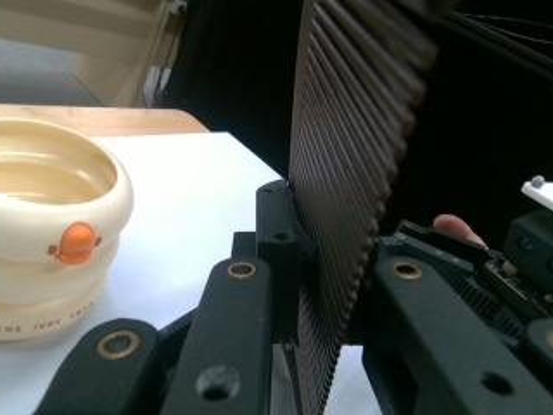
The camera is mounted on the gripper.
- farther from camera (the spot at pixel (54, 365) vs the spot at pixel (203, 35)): the spot at pixel (203, 35)
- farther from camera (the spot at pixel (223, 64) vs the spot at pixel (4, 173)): the spot at pixel (223, 64)
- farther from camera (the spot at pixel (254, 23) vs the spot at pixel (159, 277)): the spot at pixel (254, 23)
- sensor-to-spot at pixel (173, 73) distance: 145 centimetres
